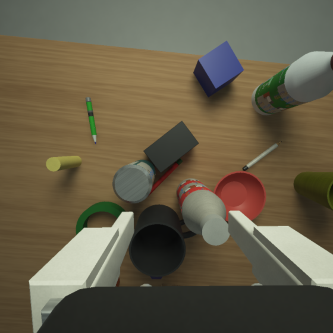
Where does the cylinder at [63, 163] sit, left or right, with respect to the gripper?

Left

Of the pen at [166, 175] and the bowl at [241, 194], which is nearer to your fingertips?

The pen

Can you tell how far the mug at [158, 241] is from the camera?

Roughly 397mm

Am I, at my fingertips, closer than 86mm to the can at [134, 181]? (Y/N)

N

